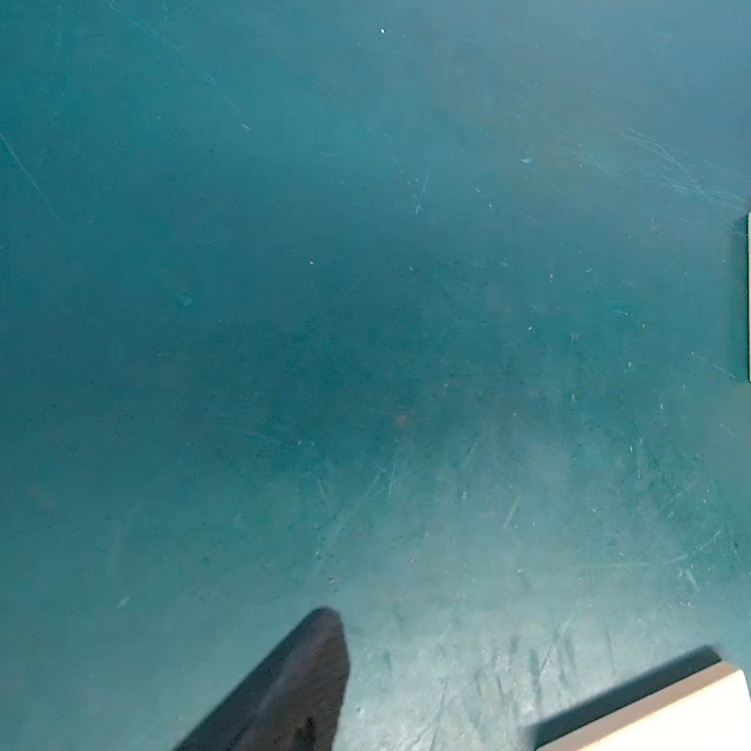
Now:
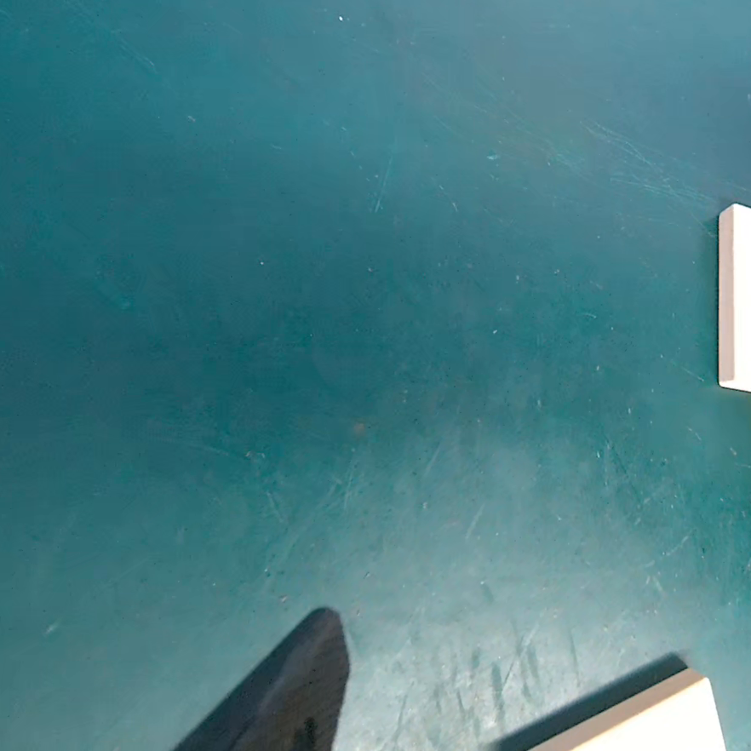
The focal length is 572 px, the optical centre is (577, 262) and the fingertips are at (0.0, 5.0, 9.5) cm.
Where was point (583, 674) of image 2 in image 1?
[618, 663]
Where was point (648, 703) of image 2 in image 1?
[679, 695]
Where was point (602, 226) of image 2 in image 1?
[633, 226]
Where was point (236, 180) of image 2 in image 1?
[287, 184]
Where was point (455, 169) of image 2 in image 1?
[491, 172]
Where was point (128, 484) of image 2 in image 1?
[191, 469]
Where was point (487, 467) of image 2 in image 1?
[523, 460]
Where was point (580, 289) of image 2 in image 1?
[612, 287]
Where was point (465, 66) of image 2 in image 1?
[499, 74]
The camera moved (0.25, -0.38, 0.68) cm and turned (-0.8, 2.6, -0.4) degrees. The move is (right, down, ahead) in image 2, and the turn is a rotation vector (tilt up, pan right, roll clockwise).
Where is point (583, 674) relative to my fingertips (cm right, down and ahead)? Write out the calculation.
Match in image 1: (618, 663)
Lens distortion: small
Without the rotation = (618, 663) rotated by (0.8, -2.6, 0.4) degrees = (589, 651)
Parallax in y = 651 - 674 = -23 px
Pixels from centre = 651 - 262 = 389 px
Depth = (focal length · move down - pixels from centre · move ahead) / parallax = (572 · (-0.38) - 389 · 0.68) / (-23) = (-217.36 - 264.52) / (-23) = -481.88 / (-23) = 21.0 cm
Right of the camera ≈ 0.2 cm
Down from the camera ≈ 14.1 cm
From the fingertips = (right, down, depth) - fingertips = (0.2, 14.1, 21.0) - (0.0, 5.0, 9.5) = (0.2, 9.1, 11.5) cm
Would closing now pinch that exact spot? no
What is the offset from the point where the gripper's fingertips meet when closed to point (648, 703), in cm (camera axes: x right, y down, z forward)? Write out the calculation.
Match in image 1: (679, 695)
Lens distortion: small
Without the rotation = (679, 695) rotated by (0.8, -2.6, 0.4) degrees = (649, 680)
Parallax in y = 680 - 703 = -23 px
Pixels from centre = 680 - 262 = 418 px
Depth = (focal length · move down - pixels from centre · move ahead) / parallax = (572 · (-0.38) - 418 · 0.68) / (-23) = (-217.36 - 284.24) / (-23) = -501.6 / (-23) = 21.8 cm
Right of the camera ≈ 2.7 cm
Down from the camera ≈ 15.7 cm
From the fingertips = (right, down, depth) - fingertips = (2.7, 15.7, 21.8) - (0.0, 5.0, 9.5) = (2.7, 10.7, 12.3) cm
Would closing now pinch that exact spot? no
